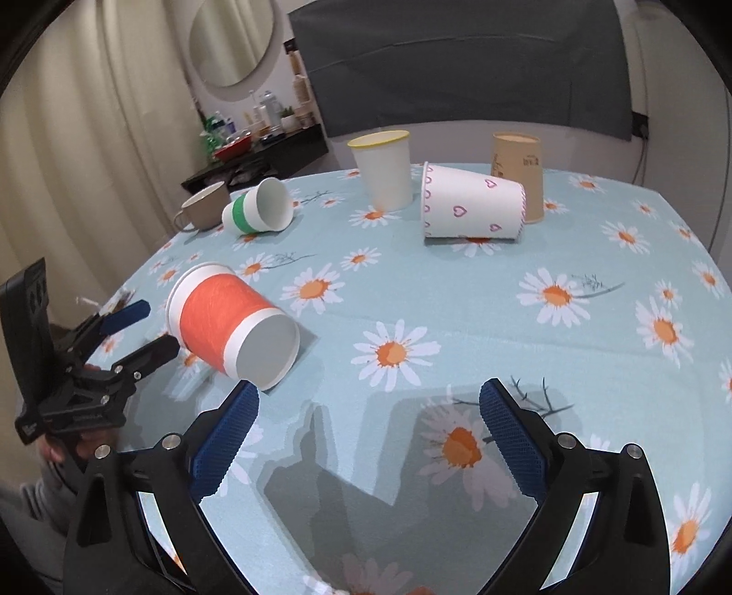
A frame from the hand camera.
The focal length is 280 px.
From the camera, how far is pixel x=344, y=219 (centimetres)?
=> 33.6 centimetres
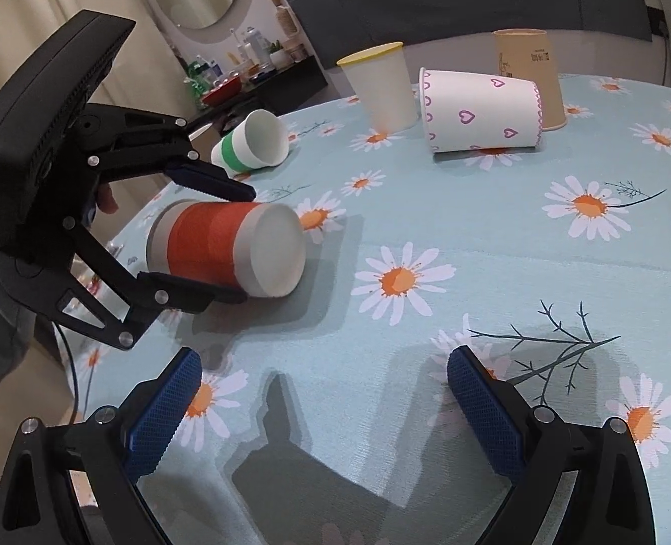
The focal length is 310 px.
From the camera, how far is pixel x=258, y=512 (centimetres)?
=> 10.1 centimetres
